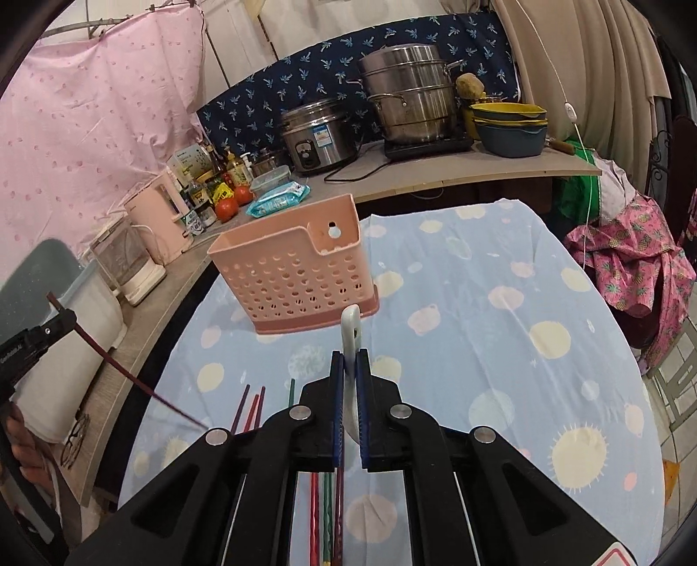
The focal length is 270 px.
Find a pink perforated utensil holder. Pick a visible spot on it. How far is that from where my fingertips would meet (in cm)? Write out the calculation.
Where the fingertips would meet: pixel (352, 367), depth: about 12.9 cm
Pink perforated utensil holder: pixel (301, 279), depth: about 31.5 cm
Forward = object depth - fingertip depth = 31.5 - 12.9 = 18.6 cm
Right of the fingertips: about -5.9 cm
Down from the fingertips: about -5.2 cm
Total distance = sqrt(forward^2 + right^2 + down^2) = sqrt(18.6^2 + (-5.9)^2 + (-5.2)^2) = 20.2 cm
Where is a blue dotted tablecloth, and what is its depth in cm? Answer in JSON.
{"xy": [479, 348], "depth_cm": 26.3}
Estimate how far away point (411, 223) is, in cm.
49.5
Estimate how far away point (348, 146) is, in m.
0.868
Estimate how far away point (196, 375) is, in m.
0.354
